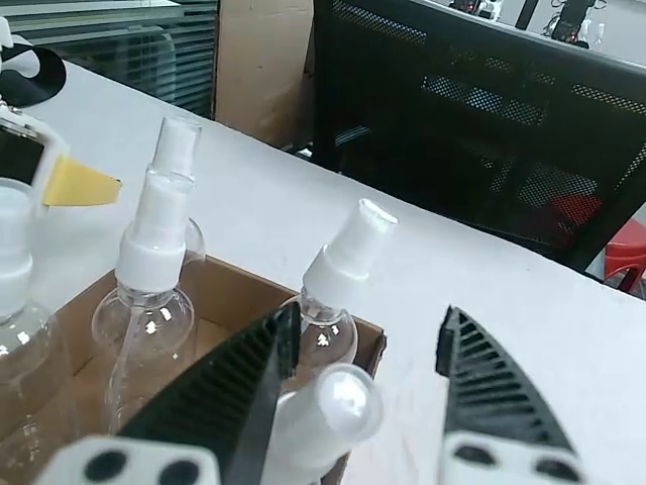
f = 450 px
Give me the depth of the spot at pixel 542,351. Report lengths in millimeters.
368 millimeters.
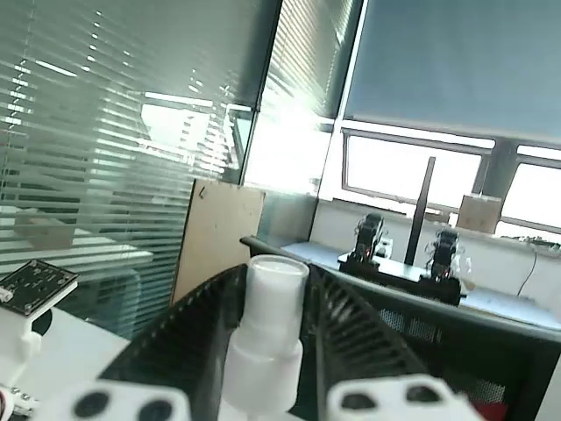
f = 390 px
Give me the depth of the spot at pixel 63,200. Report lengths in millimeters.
933 millimeters.
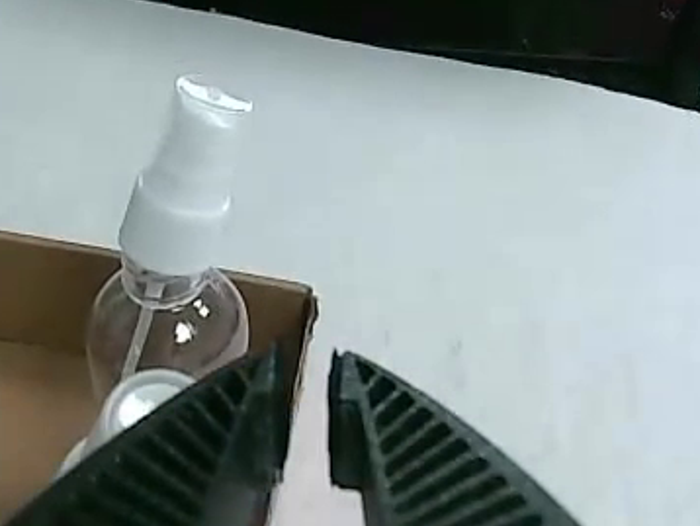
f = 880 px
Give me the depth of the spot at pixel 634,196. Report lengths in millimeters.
432 millimeters.
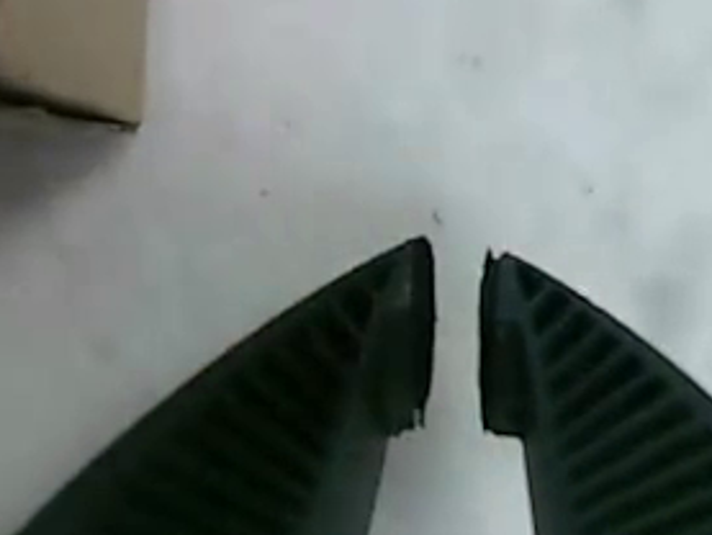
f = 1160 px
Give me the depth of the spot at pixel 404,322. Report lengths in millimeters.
128 millimeters.
